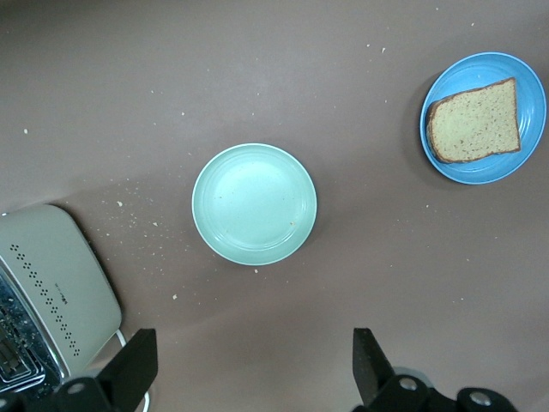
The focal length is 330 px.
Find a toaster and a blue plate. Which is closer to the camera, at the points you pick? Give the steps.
Toaster: at (60, 309), depth ≈ 43.6 cm
Blue plate: at (483, 69), depth ≈ 51.0 cm
Compare the depths: 43.6 < 51.0
Closer: toaster
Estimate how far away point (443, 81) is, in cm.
51.0
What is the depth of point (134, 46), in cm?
49.7
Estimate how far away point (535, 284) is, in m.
0.601
